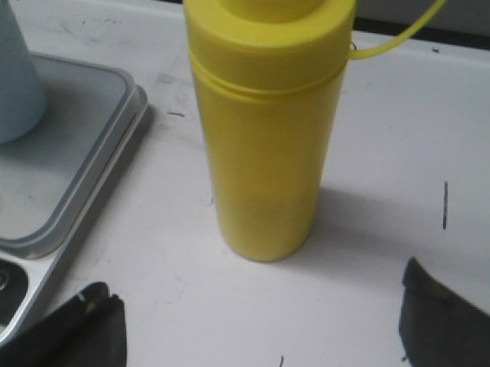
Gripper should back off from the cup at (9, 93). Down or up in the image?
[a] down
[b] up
a
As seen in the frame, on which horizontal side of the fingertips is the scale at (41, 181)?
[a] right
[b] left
b
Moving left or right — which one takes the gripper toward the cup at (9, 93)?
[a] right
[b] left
b
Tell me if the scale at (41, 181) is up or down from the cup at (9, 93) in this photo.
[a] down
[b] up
a
